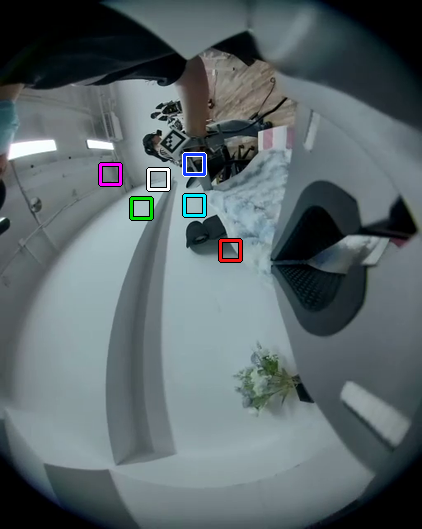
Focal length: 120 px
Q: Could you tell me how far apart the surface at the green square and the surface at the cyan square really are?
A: My estimate is 73 cm.
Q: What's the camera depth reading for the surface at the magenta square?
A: The surface at the magenta square sits about 251 cm away.
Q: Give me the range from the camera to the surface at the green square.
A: About 145 cm from the camera.
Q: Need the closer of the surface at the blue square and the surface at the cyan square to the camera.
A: The surface at the blue square is the nearer one.
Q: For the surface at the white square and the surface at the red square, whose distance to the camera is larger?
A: The surface at the white square, by depth.
